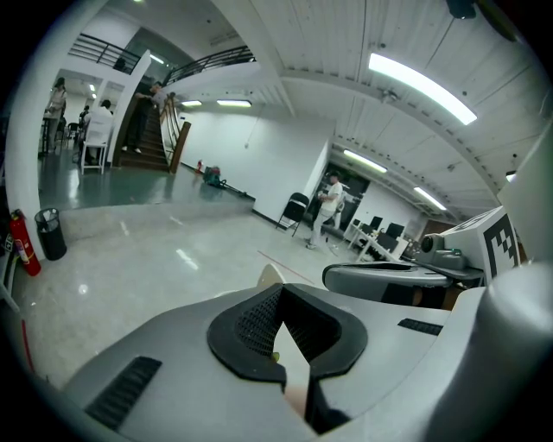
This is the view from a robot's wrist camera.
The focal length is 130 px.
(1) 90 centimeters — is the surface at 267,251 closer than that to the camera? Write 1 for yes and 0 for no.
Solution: 0
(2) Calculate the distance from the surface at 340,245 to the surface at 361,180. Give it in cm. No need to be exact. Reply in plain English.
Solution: The 3D distance between the surface at 340,245 and the surface at 361,180 comes to 275 centimeters.
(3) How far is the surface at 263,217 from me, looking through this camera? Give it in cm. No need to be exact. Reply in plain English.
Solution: Seen from the camera, the surface at 263,217 lies at a depth of 323 centimeters.
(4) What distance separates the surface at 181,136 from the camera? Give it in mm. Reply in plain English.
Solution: The surface at 181,136 has a depth from the camera of 2282 millimeters.
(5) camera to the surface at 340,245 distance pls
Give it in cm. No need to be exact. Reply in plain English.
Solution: The camera is separated from the surface at 340,245 by 390 centimeters.
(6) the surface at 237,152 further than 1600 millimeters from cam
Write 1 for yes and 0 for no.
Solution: 1
